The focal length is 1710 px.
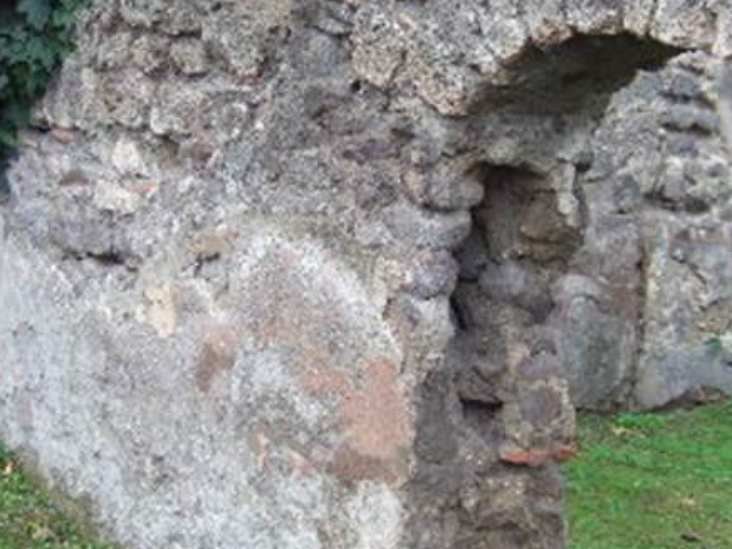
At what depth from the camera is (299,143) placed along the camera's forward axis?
4964mm

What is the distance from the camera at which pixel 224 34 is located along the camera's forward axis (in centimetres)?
520

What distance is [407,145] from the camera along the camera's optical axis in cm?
466

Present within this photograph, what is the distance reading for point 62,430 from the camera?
6.13 m

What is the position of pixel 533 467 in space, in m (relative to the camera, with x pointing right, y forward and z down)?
(0.48, 4.94, 0.55)

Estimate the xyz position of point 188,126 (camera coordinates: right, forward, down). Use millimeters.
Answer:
(-561, 5381, -468)

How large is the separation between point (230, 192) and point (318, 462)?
2.92 feet

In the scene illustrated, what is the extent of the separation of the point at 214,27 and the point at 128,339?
1.12 meters

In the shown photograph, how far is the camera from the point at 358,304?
4.79 m

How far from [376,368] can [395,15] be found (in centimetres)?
97

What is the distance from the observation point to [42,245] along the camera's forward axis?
20.2 ft

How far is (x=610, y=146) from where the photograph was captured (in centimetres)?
794

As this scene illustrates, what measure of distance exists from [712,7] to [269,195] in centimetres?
168

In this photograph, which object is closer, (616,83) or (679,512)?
(616,83)

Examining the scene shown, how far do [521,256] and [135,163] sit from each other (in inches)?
58.2

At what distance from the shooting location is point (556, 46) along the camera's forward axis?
4.26m

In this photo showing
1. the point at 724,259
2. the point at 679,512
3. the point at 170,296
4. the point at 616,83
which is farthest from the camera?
the point at 724,259

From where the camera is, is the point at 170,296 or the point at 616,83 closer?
the point at 616,83

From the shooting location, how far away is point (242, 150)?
17.0 feet

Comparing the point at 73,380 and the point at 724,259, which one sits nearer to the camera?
the point at 73,380

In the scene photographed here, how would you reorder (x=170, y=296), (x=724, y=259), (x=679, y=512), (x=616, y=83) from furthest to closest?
1. (x=724, y=259)
2. (x=679, y=512)
3. (x=170, y=296)
4. (x=616, y=83)

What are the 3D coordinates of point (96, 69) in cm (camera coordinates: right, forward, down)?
(-93, 582, -70)

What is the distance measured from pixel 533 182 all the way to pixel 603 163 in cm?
320
